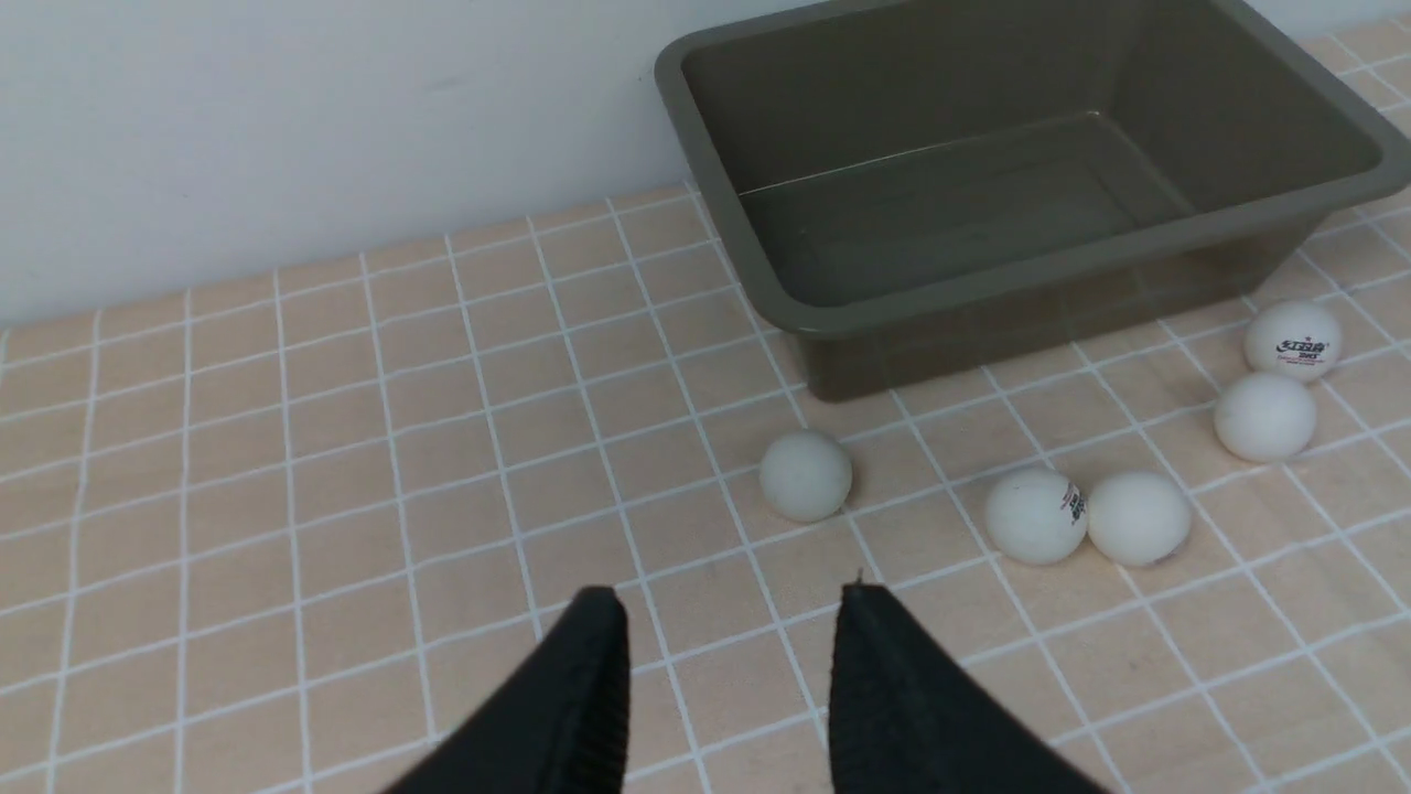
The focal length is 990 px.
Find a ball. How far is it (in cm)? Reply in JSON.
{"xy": [1036, 514], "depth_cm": 39.8}
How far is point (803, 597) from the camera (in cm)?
41.9
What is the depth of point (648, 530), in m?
0.443
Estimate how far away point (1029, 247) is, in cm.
54.1
